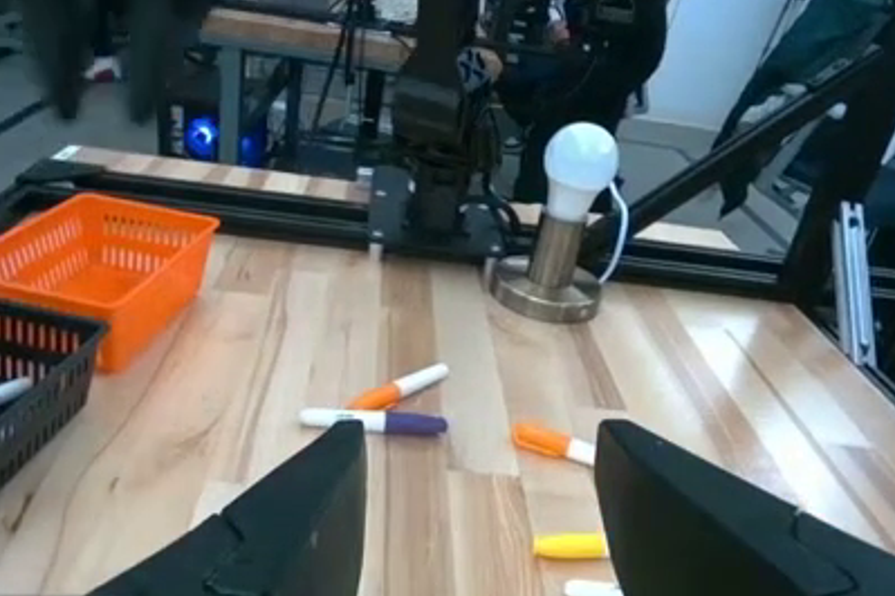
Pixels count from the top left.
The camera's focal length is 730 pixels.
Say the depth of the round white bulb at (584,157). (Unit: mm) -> About 558mm from the camera.
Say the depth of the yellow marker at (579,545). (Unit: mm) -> About 373mm from the camera.
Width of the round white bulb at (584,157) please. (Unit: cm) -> It measures about 5.2cm.
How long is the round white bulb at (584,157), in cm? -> 7.6cm end to end.
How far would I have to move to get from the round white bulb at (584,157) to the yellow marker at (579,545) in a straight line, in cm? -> Estimated: 30.9cm.
